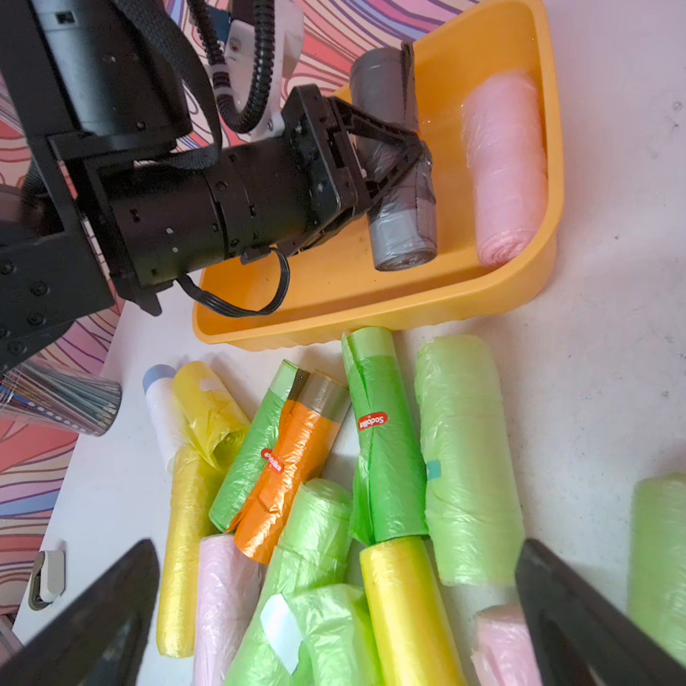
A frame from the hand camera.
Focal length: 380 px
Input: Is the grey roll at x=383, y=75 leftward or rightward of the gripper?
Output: right
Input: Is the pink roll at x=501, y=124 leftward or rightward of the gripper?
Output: right
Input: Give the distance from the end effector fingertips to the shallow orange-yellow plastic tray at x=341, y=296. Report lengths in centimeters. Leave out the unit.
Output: 31.4
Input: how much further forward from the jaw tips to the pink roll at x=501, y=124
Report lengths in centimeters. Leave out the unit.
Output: 26.7
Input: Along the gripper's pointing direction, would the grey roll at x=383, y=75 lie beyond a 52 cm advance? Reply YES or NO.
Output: NO
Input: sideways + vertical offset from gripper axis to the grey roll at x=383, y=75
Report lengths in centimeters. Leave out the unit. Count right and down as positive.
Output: [3.2, -12.6]
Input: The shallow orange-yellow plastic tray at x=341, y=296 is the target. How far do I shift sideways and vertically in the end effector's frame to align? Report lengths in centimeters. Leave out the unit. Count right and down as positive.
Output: [0.2, 4.8]
